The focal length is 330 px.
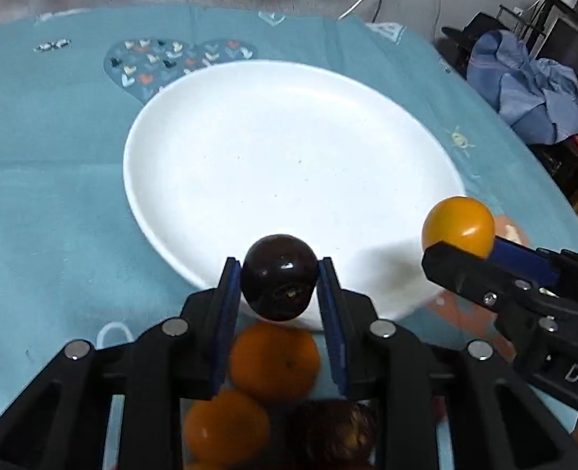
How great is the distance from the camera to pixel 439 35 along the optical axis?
3.349 ft

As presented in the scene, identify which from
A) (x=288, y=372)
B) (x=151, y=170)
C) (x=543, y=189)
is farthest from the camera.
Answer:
(x=543, y=189)

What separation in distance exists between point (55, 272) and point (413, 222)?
0.841ft

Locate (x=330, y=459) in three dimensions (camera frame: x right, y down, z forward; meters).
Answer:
(0.021, 0.109, 0.130)

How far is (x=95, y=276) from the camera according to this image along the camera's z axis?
17.0 centimetres

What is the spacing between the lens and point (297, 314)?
12.9 cm

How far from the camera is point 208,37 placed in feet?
1.11

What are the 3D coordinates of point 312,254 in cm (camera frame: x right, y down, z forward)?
(0.9, 0.7, 12.4)

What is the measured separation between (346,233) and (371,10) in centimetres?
102.4

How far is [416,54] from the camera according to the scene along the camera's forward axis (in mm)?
443

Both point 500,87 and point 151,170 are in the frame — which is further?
point 500,87

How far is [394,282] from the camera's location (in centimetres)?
20.7

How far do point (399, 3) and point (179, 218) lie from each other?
3.723ft

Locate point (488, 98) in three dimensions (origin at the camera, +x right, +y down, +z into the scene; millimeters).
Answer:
(623, -391, 809)

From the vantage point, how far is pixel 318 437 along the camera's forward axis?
13.6 centimetres

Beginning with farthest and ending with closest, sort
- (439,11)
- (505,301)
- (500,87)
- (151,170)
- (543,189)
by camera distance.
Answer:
1. (439,11)
2. (500,87)
3. (543,189)
4. (151,170)
5. (505,301)

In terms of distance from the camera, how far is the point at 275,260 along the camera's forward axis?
0.386 ft

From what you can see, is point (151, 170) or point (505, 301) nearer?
point (505, 301)

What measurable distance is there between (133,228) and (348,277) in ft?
0.46

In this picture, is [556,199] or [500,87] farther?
[500,87]

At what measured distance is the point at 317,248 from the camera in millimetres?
218

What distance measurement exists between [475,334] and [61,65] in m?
0.47

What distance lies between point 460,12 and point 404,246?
4.176 ft
